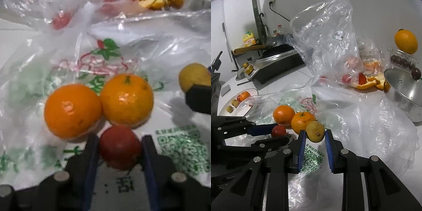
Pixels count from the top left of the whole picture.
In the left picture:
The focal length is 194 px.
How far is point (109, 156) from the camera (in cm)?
10.9
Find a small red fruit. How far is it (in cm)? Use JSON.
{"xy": [120, 151], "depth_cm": 10.8}
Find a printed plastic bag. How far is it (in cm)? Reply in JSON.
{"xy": [107, 66], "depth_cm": 18.3}
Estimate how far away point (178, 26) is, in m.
0.162
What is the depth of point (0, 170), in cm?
12.1
